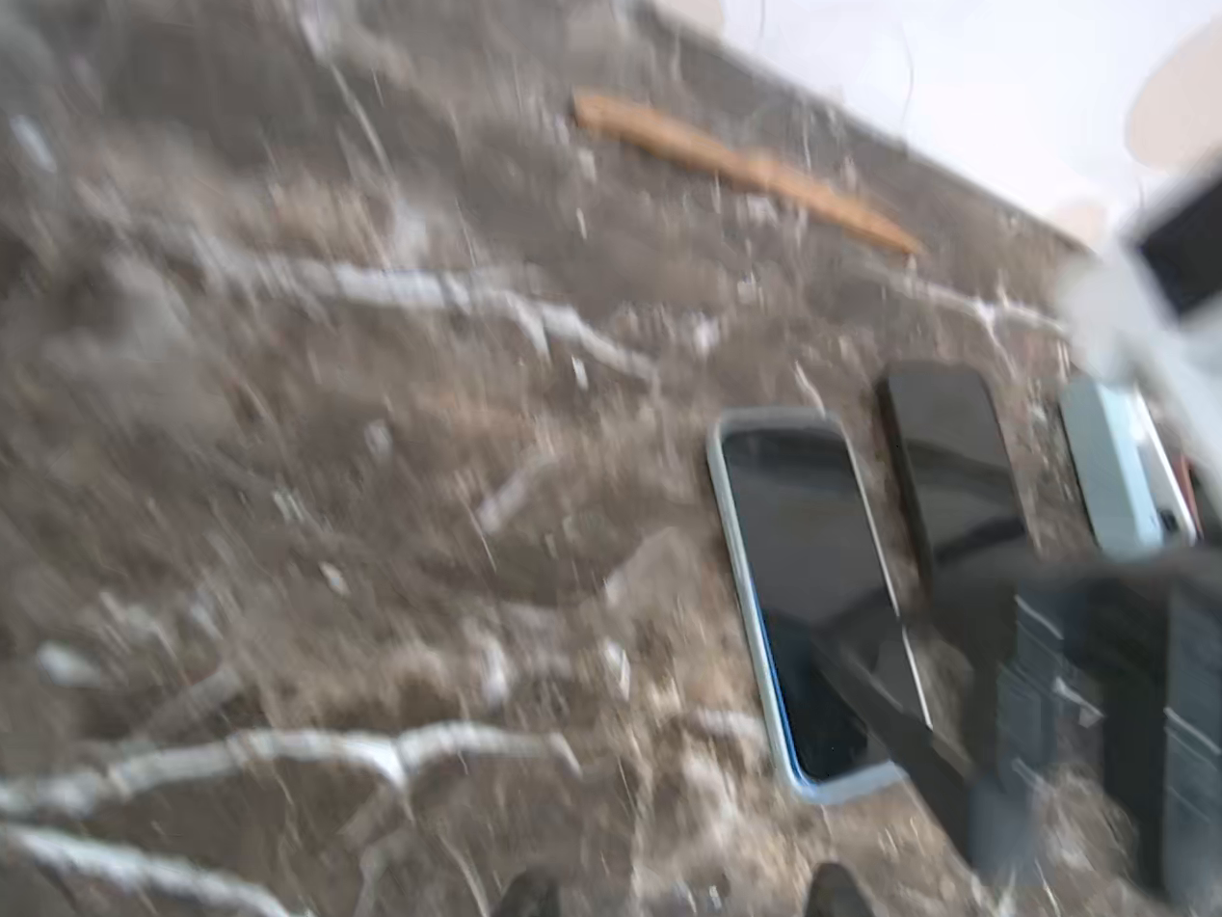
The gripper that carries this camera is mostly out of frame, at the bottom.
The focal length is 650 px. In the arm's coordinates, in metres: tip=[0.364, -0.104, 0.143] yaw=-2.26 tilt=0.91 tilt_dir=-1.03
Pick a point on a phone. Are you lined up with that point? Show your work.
Phone: at (785, 476)
Going straight down, the gripper lands at: (502, 859)
Error right in the image ~ 0.114 m
Error up in the image ~ 0.148 m
Image right, in the arm's axes = (cos(yaw), sin(yaw)) = (cos(-2.26), sin(-2.26)) = (-0.636, -0.772)
Image up, in the arm's axes = (-sin(yaw), cos(yaw)) = (0.772, -0.636)
Move = error right * image right + error up * image up = 0.114 * (-0.636, -0.772) + 0.148 * (0.772, -0.636) = (0.042, -0.182) m
New position = tip + move = (0.364, -0.104) + (0.042, -0.182) = (0.406, -0.286) m
Length of the move = sqrt(0.042**2 + (-0.182)**2) = 0.187 m
Lined up (within 0.02 m)? 0.187 >= 0.02, so no
